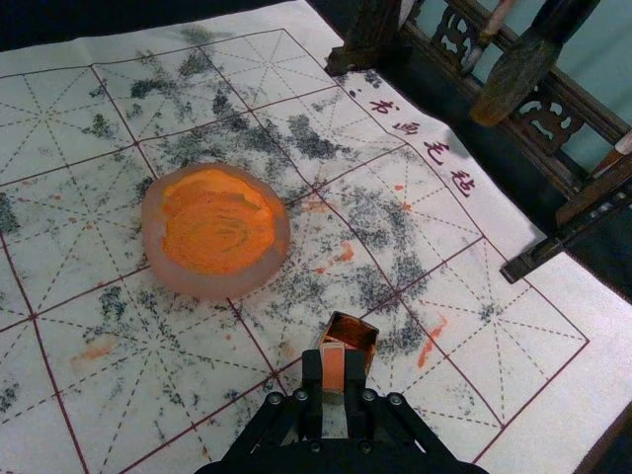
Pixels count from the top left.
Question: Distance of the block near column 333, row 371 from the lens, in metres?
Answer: 0.151 m

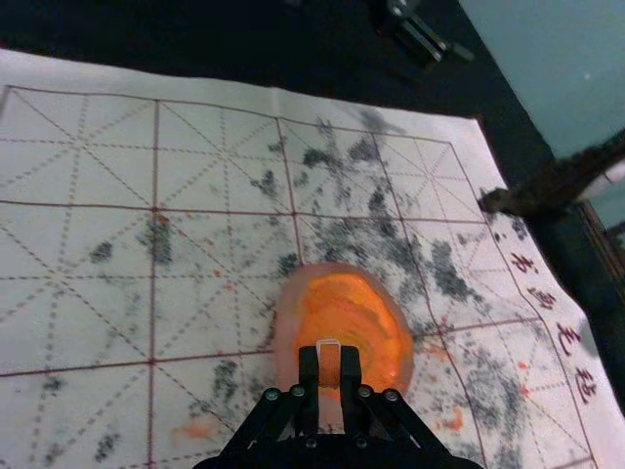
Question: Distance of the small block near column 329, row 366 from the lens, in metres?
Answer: 0.150 m

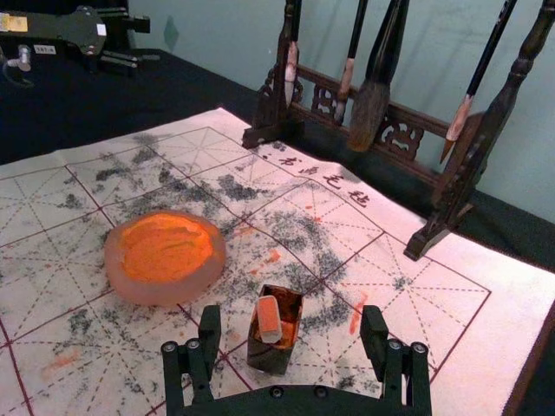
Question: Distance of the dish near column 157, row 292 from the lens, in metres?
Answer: 0.243 m

